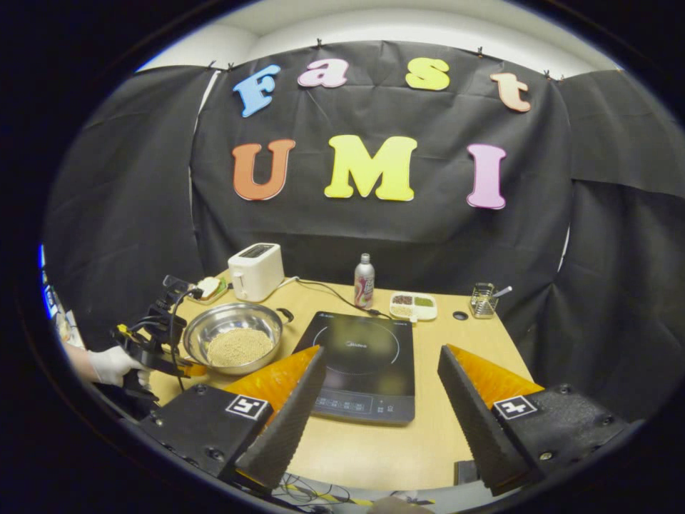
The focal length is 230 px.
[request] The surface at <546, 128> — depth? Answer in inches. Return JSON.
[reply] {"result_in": 21.0}
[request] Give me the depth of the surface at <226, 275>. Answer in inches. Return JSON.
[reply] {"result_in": 37.1}
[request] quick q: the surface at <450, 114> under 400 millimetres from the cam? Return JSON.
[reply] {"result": false}
